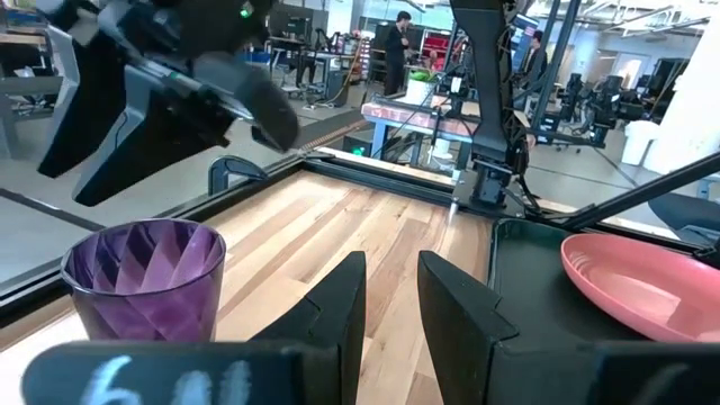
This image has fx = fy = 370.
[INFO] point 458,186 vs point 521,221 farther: point 458,186
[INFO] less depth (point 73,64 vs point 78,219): point 73,64
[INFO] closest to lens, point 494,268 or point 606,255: point 494,268
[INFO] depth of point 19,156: 2.666 metres
